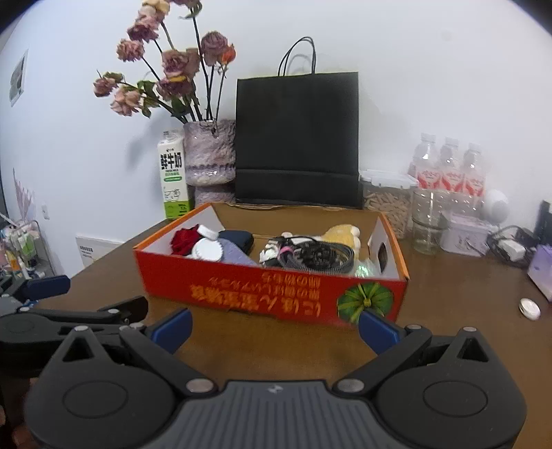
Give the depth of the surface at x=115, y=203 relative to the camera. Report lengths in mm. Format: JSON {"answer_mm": 821}
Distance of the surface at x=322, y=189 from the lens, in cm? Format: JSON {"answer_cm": 48.3}
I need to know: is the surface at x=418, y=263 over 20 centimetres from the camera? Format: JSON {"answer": true}
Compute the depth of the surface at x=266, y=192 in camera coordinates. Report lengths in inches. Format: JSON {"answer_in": 20.5}
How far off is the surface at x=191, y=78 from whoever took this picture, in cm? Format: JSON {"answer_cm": 39.6}
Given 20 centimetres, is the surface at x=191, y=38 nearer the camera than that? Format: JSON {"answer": false}
